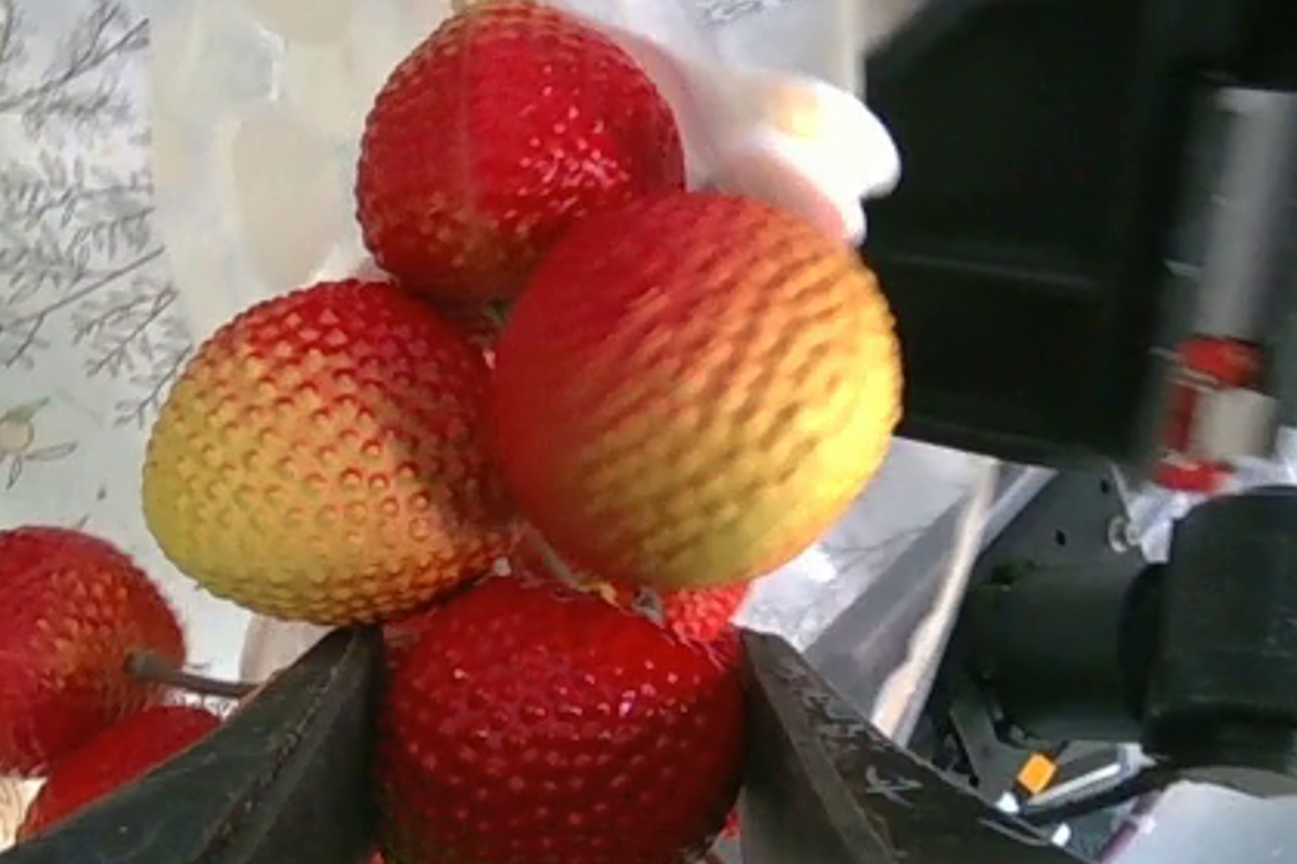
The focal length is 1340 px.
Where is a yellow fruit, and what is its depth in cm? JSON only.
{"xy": [320, 481], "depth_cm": 12.7}
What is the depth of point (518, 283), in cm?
13.8
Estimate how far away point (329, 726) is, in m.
0.116
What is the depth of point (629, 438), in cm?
11.6
